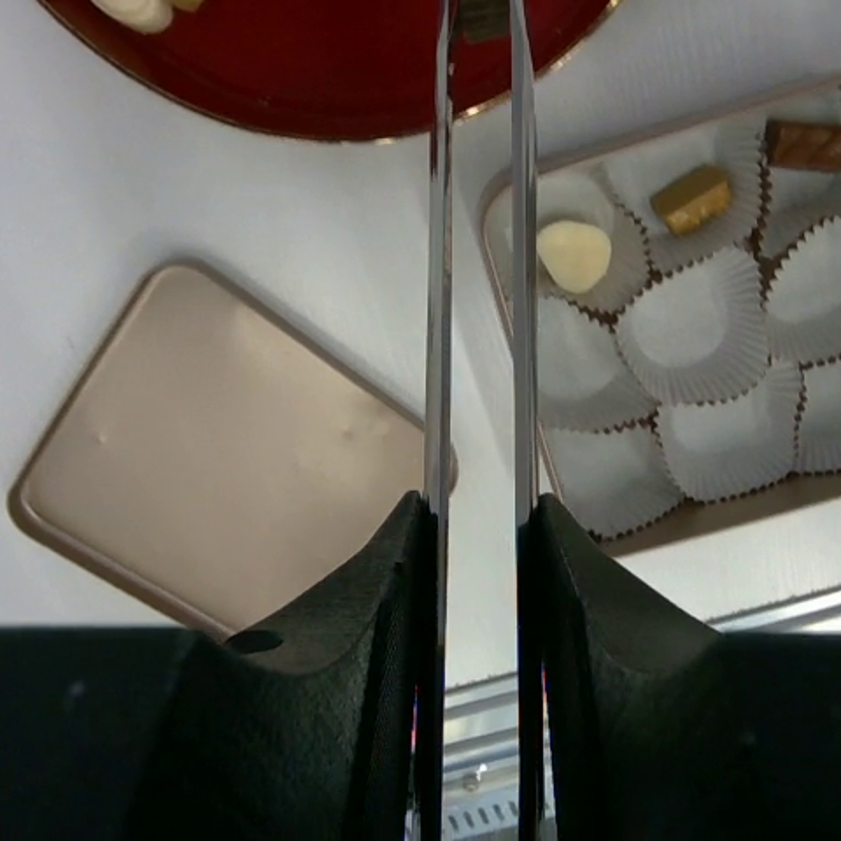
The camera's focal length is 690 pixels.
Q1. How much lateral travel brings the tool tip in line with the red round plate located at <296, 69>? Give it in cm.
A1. Left: 8.1 centimetres

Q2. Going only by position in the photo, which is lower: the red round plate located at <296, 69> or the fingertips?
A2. The fingertips

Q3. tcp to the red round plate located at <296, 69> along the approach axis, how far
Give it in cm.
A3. Approximately 22.5 centimetres

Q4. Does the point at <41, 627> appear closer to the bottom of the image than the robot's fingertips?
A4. Yes

